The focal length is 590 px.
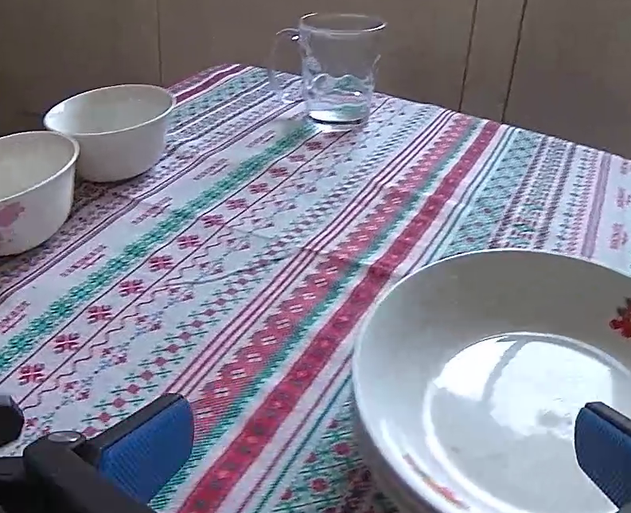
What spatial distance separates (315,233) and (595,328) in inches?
7.59

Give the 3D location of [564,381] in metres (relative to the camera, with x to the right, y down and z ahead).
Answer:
(0.123, 0.063, 0.273)

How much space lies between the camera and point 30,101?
1.708 m

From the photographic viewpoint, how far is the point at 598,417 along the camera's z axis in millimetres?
115

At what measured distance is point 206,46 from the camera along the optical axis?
4.236 ft

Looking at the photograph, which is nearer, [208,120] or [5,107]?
[208,120]

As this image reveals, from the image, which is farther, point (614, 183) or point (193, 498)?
point (614, 183)

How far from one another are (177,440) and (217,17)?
1.265m

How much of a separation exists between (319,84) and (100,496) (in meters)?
0.489

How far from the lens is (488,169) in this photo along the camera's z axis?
0.494 m

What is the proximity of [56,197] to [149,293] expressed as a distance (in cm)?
9.7

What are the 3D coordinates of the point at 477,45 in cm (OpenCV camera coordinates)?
(28.7, -38.5, 100.3)

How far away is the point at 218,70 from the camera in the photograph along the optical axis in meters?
0.683

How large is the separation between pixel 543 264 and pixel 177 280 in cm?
21.5

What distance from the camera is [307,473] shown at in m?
0.247

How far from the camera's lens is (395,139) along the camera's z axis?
20.69 inches

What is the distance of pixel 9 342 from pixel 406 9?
3.109 feet

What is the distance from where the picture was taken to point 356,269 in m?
0.368

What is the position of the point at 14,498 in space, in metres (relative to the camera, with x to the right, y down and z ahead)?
(-0.051, 0.039, 0.084)

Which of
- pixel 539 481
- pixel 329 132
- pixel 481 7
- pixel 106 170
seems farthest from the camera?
pixel 481 7

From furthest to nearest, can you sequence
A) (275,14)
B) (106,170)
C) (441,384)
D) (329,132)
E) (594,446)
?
(275,14), (329,132), (106,170), (441,384), (594,446)

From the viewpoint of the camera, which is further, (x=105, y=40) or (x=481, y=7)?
(x=105, y=40)

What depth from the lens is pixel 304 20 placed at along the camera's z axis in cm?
53.0
